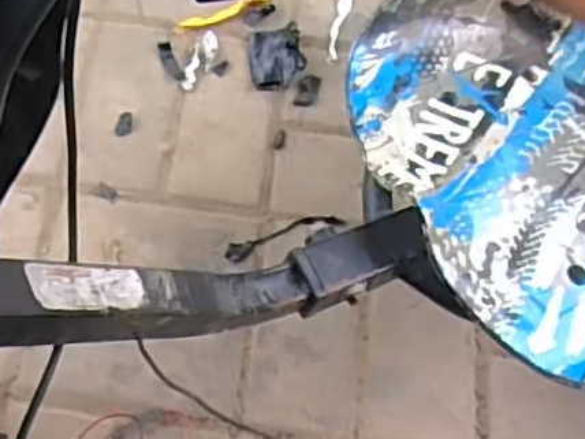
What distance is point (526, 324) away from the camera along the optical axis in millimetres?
553

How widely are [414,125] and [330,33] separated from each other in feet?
0.853

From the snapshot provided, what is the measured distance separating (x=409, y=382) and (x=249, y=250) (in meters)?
0.178

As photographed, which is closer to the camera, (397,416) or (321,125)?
(397,416)

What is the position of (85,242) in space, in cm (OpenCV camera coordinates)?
(-18.7, 2.1, 73.1)

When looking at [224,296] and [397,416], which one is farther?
[397,416]

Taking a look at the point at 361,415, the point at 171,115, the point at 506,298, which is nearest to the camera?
the point at 506,298

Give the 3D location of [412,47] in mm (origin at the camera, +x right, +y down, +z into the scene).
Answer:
(92, -133, 646)

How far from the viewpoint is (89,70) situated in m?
0.800

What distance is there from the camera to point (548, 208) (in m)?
0.601

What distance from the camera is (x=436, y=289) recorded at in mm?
570

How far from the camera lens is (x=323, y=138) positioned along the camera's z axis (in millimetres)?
796

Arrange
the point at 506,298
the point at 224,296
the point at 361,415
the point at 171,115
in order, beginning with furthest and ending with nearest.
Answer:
the point at 171,115, the point at 361,415, the point at 506,298, the point at 224,296

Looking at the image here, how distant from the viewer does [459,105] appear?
0.633m

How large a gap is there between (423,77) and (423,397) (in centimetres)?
26.6

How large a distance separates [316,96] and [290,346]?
0.830ft

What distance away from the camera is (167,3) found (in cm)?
83.6

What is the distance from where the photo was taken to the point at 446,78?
2.110ft

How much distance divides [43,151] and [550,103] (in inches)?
17.40

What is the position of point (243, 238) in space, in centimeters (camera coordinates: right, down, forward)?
(-4.4, 1.7, 74.8)

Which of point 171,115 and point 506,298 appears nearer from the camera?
point 506,298

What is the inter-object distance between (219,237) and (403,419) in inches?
8.81

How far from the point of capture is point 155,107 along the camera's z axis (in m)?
0.793
